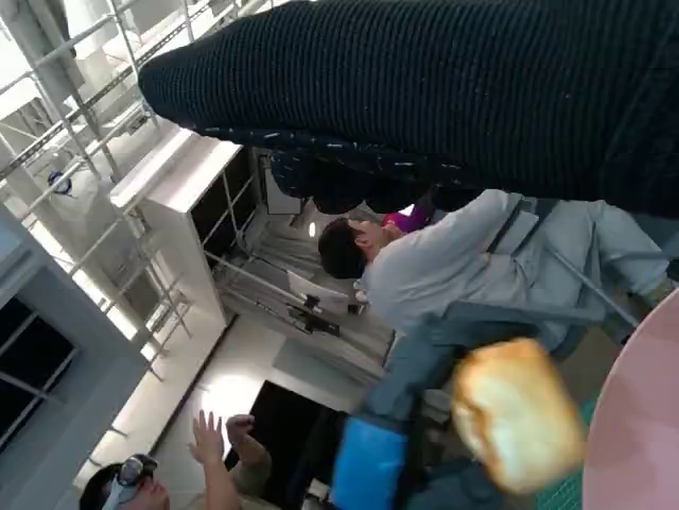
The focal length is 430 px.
Find a glove. Give the pixel, then the depth in mm.
(446, 95), 80 mm
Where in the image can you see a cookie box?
This image doesn't seem to have a cookie box in it.
Distance from camera: which is greater, pixel (473, 18) or the bread?
The bread, I'd say.
Estimate how far pixel (421, 31) lies from pixel (394, 137) in the physical scene. In mm, please. Roughly is fine.
Roughly 20 mm.
In this picture, how far from the camera is pixel (572, 108), in mm? Roughly is fine.
73 mm from the camera.
